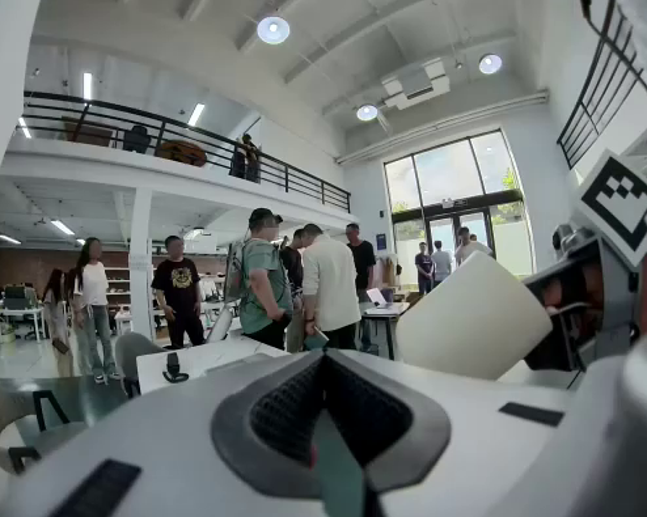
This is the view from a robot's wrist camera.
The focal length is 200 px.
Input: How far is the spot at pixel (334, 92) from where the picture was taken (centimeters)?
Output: approx. 449.5 centimeters
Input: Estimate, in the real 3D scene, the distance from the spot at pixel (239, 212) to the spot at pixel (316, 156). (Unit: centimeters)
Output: approx. 297.5 centimeters
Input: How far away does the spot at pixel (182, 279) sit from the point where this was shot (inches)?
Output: approx. 74.1 inches
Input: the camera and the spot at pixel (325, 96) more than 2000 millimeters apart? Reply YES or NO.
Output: YES
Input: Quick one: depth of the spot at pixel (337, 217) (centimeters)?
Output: approx. 522.3 centimeters
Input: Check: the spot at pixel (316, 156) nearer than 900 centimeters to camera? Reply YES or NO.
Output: YES
